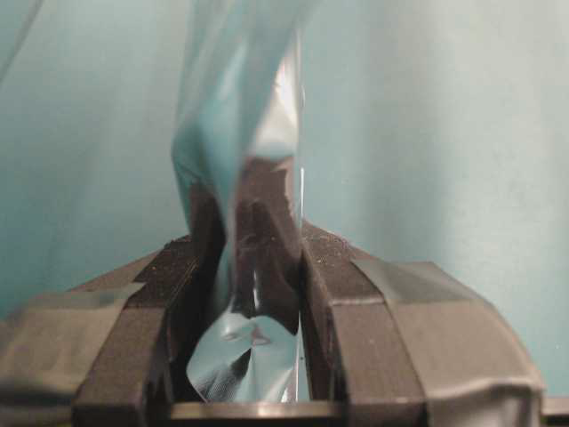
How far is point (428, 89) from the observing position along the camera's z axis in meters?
0.187

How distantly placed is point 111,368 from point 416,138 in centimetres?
13.5

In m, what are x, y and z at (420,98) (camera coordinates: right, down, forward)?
(0.048, -0.036, 0.186)

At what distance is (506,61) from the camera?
0.192m

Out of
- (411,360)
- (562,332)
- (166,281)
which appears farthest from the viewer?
(562,332)

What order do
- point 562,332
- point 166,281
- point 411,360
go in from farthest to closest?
point 562,332 → point 166,281 → point 411,360

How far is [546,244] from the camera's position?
0.167m

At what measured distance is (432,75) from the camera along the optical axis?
0.620ft

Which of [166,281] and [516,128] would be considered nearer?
[166,281]

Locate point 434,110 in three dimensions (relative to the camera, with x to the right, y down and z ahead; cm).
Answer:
(5.2, -3.2, 18.4)

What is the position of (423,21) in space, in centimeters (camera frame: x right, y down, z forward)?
(5.2, -6.5, 19.7)

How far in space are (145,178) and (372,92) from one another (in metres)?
0.079

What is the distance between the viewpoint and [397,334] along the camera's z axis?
7.3 centimetres

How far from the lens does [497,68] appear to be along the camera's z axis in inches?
7.50

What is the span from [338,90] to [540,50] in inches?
2.86

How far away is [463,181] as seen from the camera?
176 millimetres

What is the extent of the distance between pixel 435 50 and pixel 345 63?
32 millimetres

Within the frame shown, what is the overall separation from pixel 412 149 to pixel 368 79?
0.093ft

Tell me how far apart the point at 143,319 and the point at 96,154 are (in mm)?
101

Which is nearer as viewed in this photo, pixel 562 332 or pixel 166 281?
pixel 166 281

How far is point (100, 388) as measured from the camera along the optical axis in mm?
67

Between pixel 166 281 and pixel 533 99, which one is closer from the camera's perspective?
pixel 166 281

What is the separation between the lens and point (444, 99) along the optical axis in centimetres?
18.6
